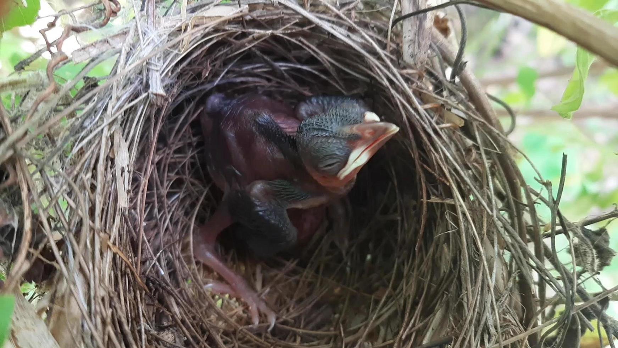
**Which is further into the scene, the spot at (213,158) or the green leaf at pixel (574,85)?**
the spot at (213,158)

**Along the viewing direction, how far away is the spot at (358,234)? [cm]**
21.5 centimeters

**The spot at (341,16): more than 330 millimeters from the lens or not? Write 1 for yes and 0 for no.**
0

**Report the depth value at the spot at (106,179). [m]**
0.155 meters

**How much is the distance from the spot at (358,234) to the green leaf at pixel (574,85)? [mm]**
99 millimeters

